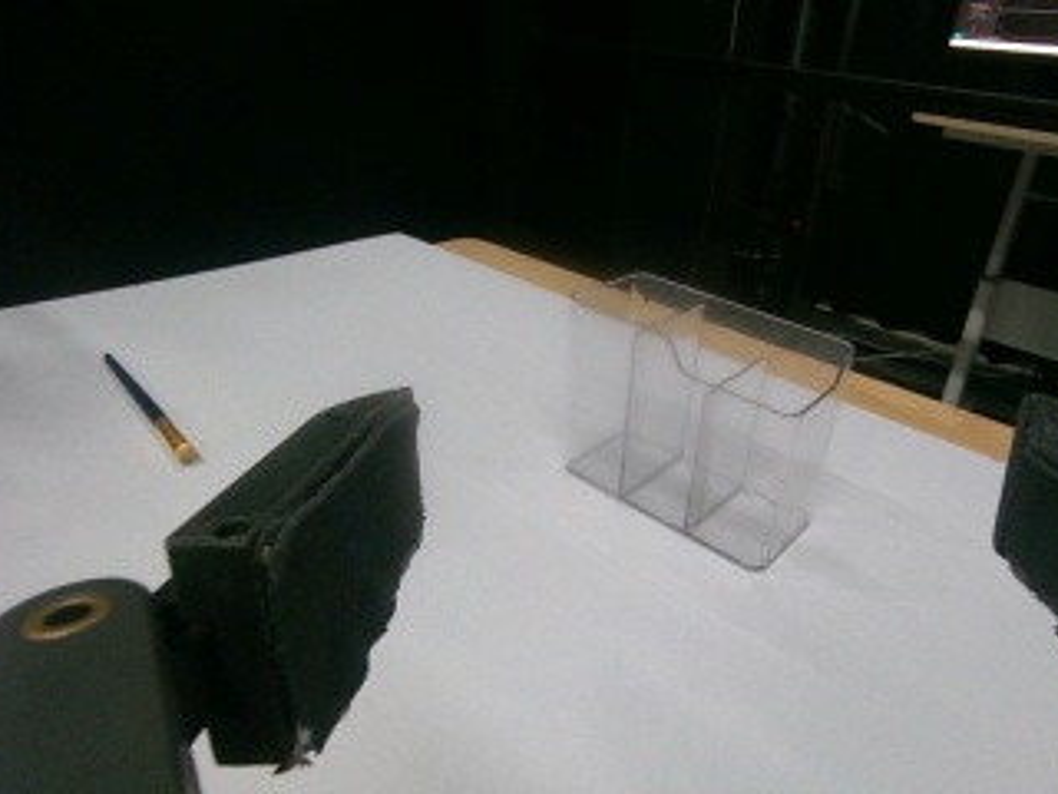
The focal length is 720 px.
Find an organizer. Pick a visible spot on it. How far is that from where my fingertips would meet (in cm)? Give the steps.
Where the fingertips would meet: pixel (693, 438), depth ~ 11.2 cm
Organizer: pixel (669, 392), depth ~ 33.2 cm
Ahead = object depth - fingertip depth = 33.2 - 11.2 = 22.0 cm
Right of the fingertips ~ 0.6 cm
Down from the fingertips ~ -0.8 cm
Distance = sqrt(ahead**2 + right**2 + down**2) = sqrt(22.0**2 + 0.6**2 + (-0.8)**2) = 22.0 cm
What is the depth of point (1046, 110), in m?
0.968
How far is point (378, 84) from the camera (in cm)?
127.0
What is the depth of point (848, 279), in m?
2.119
